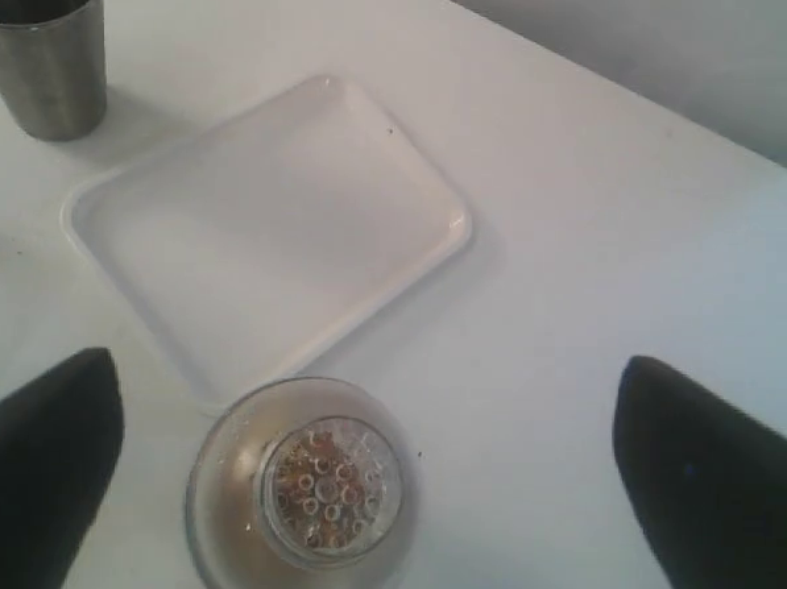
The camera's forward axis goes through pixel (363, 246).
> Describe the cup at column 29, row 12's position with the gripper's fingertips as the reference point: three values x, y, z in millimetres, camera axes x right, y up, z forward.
(-210, 179, 290)
